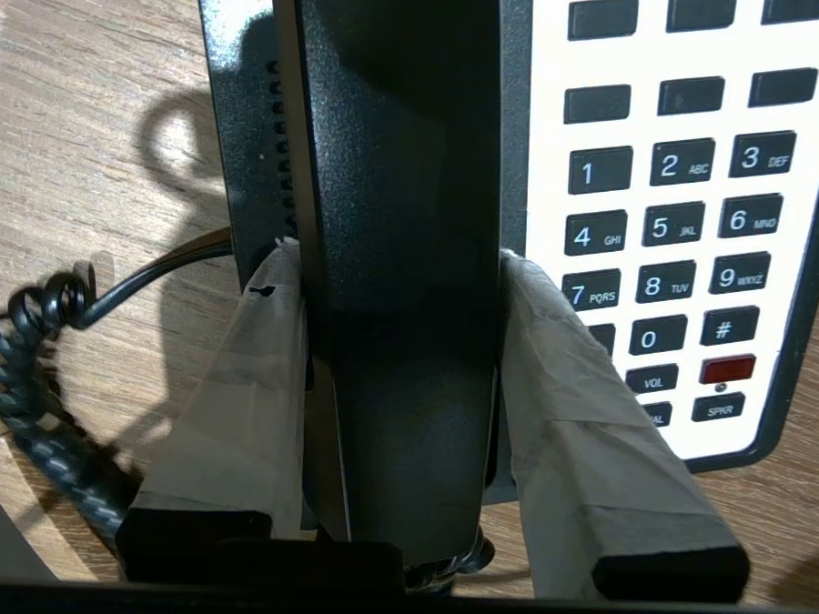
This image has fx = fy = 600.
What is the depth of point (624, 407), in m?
0.098
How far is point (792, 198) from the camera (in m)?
0.153
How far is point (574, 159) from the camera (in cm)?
14.1
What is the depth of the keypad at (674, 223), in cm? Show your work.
Actual span ≈ 1.6 cm
Endpoints: (644, 227), (702, 221)
Apparent span = √((702 - 644)² + (227 - 221)²) = 58 px
Depth = focal length · actual span / apparent span = 600 · 1.6 / 58 = 16.6 cm
